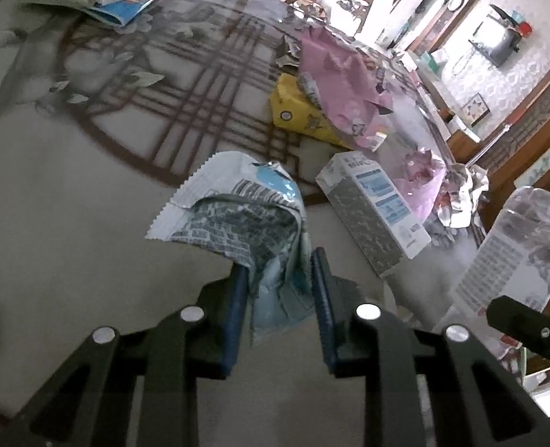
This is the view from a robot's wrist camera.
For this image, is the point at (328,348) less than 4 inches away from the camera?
yes

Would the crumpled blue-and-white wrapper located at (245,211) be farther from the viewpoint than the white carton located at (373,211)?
no

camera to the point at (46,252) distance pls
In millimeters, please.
135

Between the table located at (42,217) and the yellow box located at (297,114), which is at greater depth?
yellow box

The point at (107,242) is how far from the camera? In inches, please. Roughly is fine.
6

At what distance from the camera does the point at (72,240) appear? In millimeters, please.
148

